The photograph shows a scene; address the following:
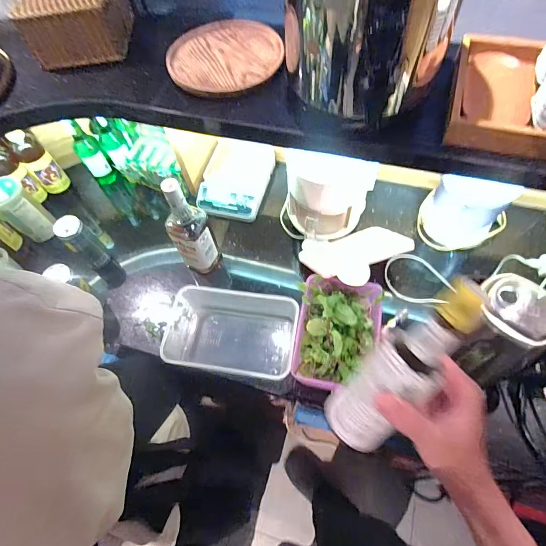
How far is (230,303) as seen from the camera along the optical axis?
2.637 ft

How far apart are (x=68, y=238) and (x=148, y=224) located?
0.424 m

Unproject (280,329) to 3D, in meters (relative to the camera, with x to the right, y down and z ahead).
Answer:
(0.017, 0.123, 0.783)

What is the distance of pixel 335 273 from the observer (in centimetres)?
70.8

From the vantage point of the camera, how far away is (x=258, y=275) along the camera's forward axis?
33.93 inches

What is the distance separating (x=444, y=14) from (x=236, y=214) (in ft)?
1.884

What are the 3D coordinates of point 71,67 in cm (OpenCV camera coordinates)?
(-39.6, -40.5, 70.9)

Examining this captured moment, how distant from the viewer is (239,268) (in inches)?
34.33

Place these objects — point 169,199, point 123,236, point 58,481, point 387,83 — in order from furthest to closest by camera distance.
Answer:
1. point 123,236
2. point 169,199
3. point 387,83
4. point 58,481

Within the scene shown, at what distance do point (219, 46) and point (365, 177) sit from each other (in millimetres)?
395

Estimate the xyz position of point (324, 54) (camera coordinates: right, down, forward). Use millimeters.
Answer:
(74, -311, 512)

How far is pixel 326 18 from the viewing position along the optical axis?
46.9 cm

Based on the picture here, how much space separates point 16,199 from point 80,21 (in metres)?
0.411

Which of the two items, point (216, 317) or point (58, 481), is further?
point (216, 317)

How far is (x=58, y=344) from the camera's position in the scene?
28.8 cm

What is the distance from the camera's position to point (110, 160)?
0.959 metres

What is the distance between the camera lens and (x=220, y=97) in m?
0.651

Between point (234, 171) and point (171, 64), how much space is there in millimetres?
293

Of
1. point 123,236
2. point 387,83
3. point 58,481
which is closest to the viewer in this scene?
point 58,481

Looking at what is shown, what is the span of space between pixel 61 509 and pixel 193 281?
1.914 ft

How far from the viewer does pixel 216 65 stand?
66.3cm

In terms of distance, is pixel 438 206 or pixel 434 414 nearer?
pixel 434 414

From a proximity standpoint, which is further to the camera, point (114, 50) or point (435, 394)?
point (114, 50)
